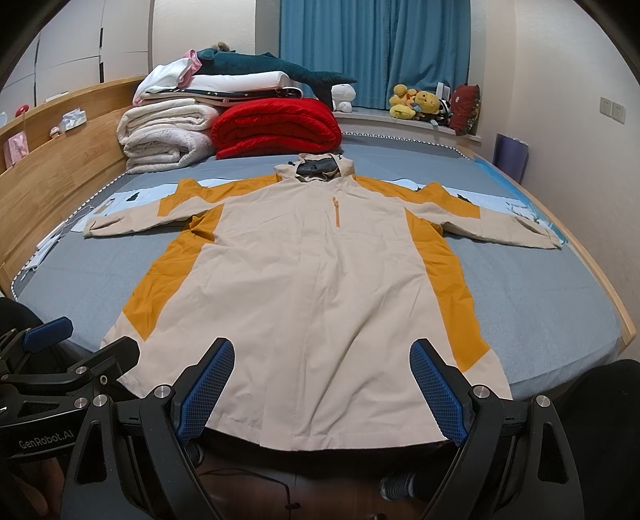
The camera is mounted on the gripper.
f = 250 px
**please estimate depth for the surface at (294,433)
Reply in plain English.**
Its depth is about 8.7 inches.

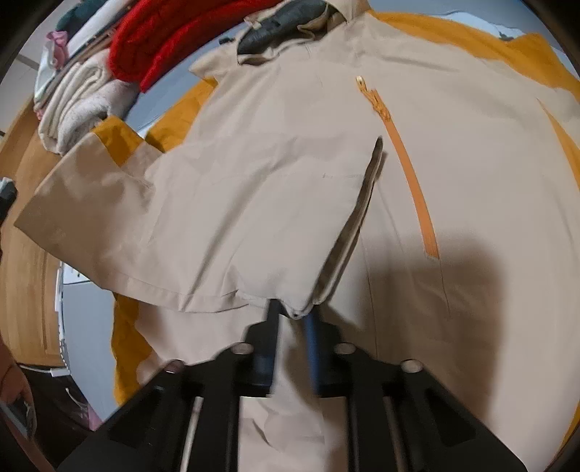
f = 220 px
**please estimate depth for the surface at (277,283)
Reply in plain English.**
Its depth is about 4.6 inches.

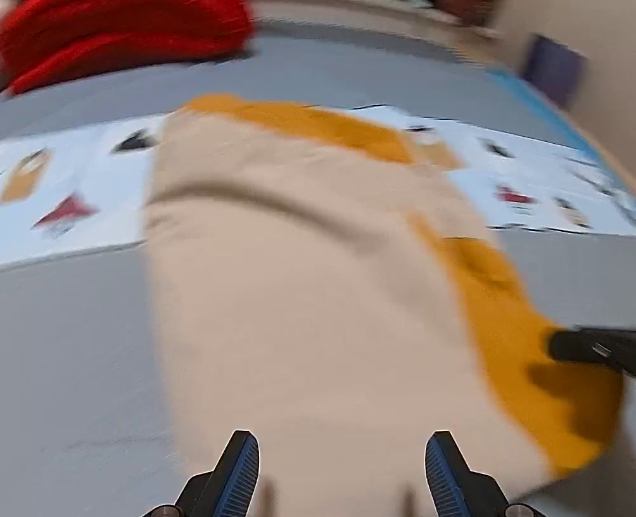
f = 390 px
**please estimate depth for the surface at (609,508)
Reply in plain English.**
Its depth is about 8.7 inches.

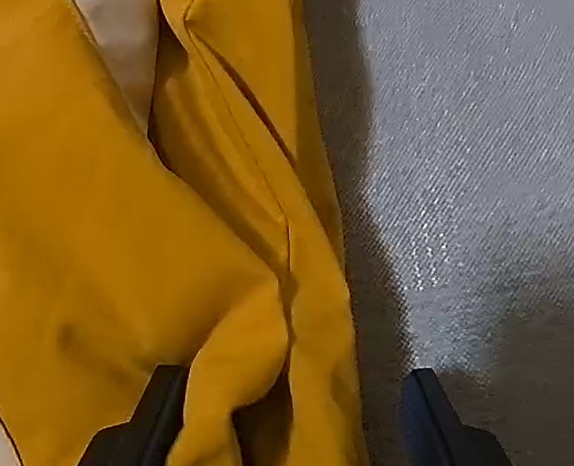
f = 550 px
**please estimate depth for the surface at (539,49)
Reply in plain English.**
Its depth is about 5.5 inches.

